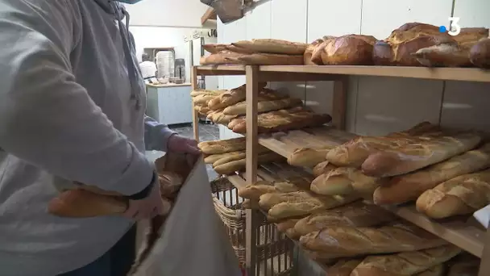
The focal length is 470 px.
> How much distance separates the camera from the crusty bread loaf at column 369, row 240? In m, please. Tell me briefly.
Approximately 1.25 m.
> gripper aperture needed for the black wristband? In m, please. Tell me briefly.
Somewhere near 0.02 m.
> What's the actual width across the crusty bread loaf at column 369, row 240? In m, please. Tell me briefly.
Looks like 0.06 m.
